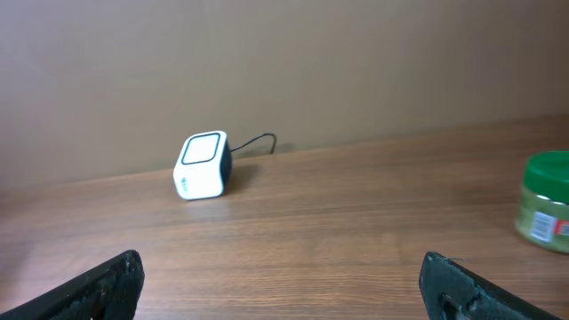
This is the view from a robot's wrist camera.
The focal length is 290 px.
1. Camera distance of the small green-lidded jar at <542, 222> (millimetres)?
282 millimetres
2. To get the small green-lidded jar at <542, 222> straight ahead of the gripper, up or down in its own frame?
Down
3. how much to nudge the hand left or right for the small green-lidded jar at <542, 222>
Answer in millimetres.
Right 257 millimetres
